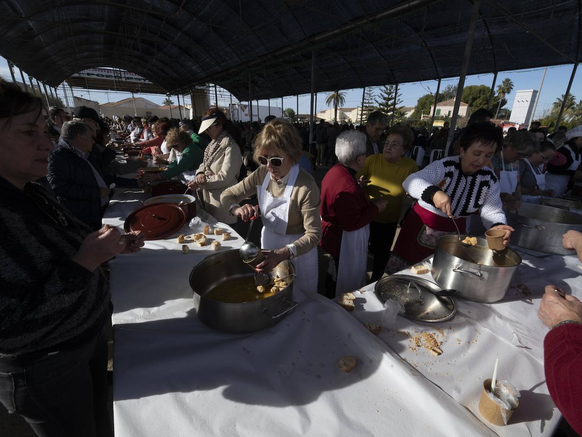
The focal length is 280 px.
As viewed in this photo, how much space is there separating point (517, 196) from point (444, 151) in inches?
239

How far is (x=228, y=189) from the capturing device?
2.30m

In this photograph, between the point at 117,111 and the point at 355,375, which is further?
the point at 117,111

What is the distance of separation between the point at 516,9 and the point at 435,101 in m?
5.31

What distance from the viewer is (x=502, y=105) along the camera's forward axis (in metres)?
47.7

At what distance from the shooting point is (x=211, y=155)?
3498 millimetres

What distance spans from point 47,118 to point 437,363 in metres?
1.94

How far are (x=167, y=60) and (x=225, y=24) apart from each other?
10.7 metres

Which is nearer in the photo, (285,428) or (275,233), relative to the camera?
(285,428)

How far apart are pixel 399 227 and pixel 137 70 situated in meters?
26.4

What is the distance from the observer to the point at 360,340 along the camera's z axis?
1187 millimetres

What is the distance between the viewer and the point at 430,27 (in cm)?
850

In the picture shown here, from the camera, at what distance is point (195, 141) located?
4.67 meters

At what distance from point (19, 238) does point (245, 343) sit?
2.83ft

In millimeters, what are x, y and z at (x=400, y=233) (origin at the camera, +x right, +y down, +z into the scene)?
(978, 135, 2451)

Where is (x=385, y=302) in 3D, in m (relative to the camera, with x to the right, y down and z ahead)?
(0.49, 0.43, 1.41)

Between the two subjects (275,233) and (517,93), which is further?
(517,93)

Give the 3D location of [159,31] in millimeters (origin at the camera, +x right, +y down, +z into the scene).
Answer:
(-6541, -9337, 14150)

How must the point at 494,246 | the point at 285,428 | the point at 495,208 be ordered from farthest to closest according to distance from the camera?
the point at 495,208 → the point at 494,246 → the point at 285,428

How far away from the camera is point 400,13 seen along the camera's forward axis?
6.29m

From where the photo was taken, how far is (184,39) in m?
14.1

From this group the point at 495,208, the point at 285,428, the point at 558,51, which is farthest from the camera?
the point at 558,51

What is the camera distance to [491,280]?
1357 millimetres
